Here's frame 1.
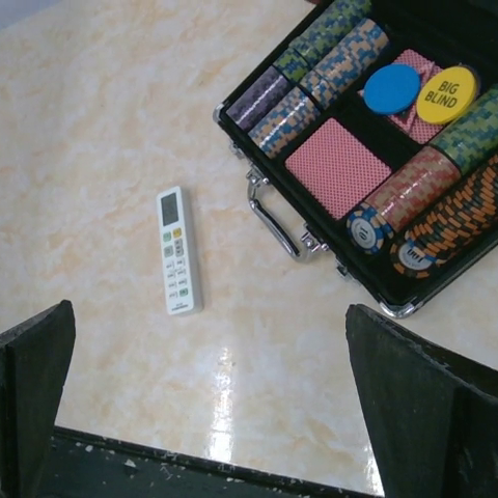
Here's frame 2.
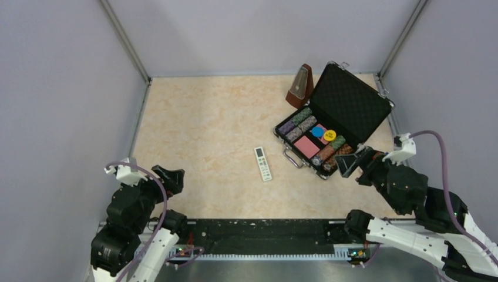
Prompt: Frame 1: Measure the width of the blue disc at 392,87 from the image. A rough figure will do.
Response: Probably around 5 centimetres.

